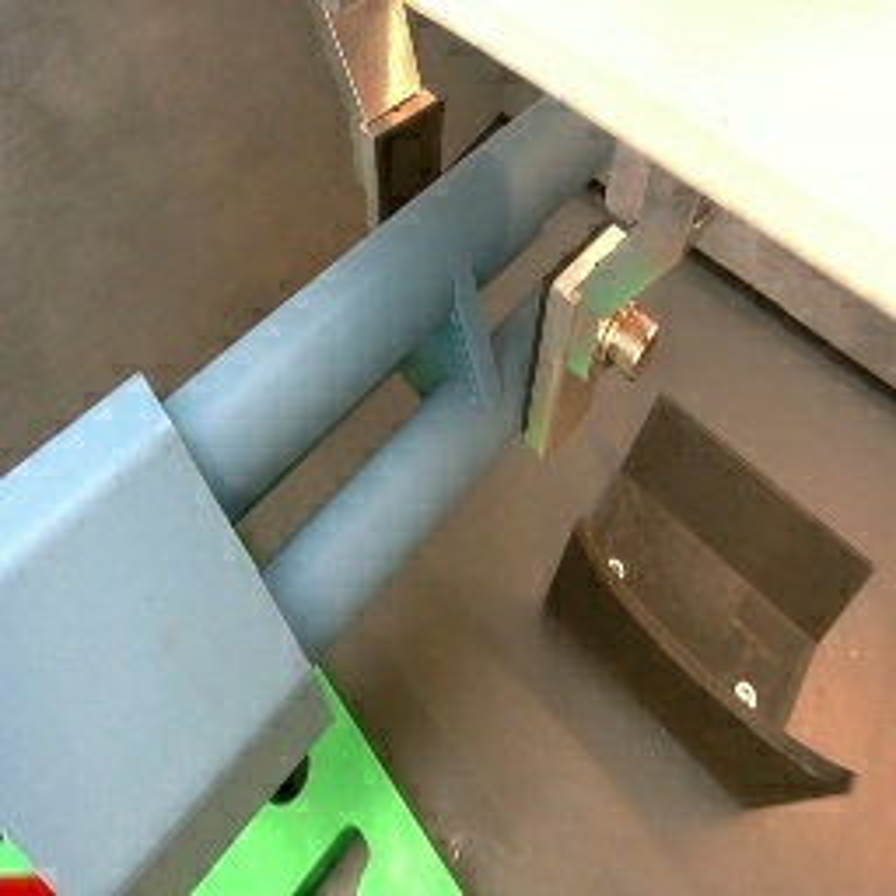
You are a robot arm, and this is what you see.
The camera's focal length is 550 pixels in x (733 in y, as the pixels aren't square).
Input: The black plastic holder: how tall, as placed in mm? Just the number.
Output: 68
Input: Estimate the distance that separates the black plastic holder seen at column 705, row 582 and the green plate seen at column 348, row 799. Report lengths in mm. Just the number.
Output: 203
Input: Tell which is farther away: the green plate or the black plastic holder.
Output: black plastic holder
